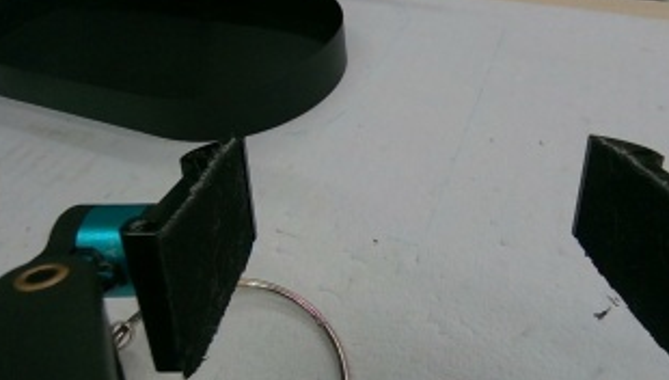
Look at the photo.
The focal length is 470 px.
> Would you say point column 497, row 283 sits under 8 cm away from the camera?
No
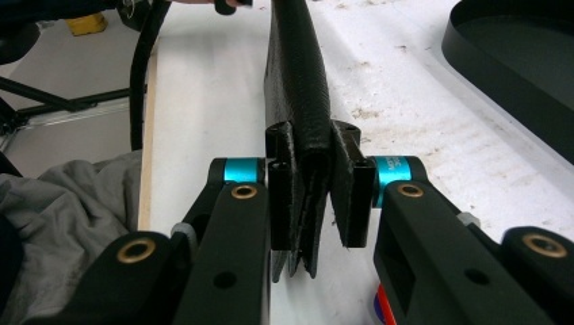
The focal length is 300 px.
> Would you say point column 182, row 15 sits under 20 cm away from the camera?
No
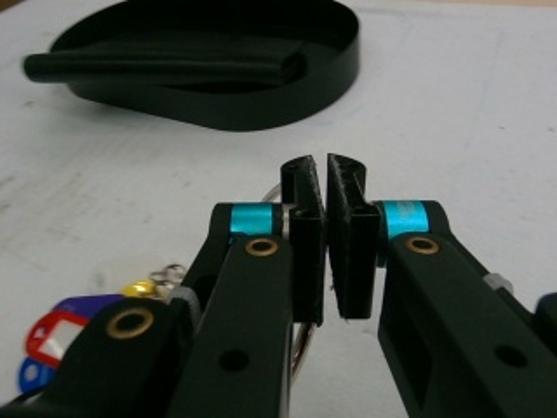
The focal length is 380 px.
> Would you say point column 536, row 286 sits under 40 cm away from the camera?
Yes
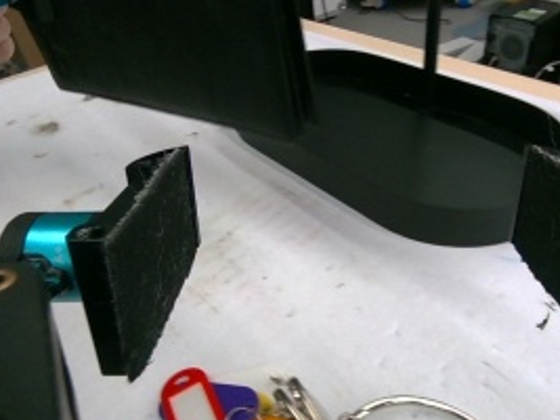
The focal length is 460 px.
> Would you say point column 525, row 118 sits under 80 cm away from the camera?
Yes
